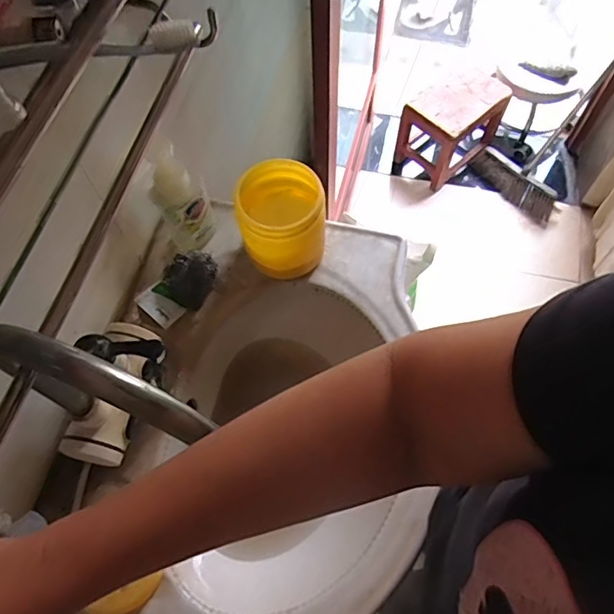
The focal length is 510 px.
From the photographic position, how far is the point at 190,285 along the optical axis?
66.3cm

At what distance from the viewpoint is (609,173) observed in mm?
1460

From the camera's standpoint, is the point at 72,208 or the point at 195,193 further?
the point at 195,193

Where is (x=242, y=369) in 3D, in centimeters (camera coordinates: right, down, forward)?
(-11.2, 10.9, 89.6)

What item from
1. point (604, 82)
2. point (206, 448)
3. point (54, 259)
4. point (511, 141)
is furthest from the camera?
point (511, 141)

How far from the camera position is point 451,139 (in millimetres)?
1528

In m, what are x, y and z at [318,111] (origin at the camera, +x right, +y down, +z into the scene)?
(0.021, -0.354, 0.934)

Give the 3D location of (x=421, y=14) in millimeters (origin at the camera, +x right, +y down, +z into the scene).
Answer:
(463, -1181, 2078)

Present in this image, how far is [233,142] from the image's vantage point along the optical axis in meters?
1.323

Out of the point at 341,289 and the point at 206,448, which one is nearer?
the point at 206,448

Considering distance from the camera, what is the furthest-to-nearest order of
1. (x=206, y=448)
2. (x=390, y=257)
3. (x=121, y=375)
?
1. (x=390, y=257)
2. (x=121, y=375)
3. (x=206, y=448)

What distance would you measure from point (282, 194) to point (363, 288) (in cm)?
16.8

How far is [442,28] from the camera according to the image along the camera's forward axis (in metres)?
2.052

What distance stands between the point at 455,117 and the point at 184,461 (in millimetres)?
1450

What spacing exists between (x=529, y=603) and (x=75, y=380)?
9.99 inches

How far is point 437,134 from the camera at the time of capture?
1542 mm

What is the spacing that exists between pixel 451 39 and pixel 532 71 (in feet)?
1.909

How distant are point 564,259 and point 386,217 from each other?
55.7 cm

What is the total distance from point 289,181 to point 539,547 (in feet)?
1.841

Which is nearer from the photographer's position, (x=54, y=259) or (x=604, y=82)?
(x=54, y=259)

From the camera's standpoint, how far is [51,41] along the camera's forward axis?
34.3 cm

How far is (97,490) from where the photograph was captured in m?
0.583

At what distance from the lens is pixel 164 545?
0.847 feet
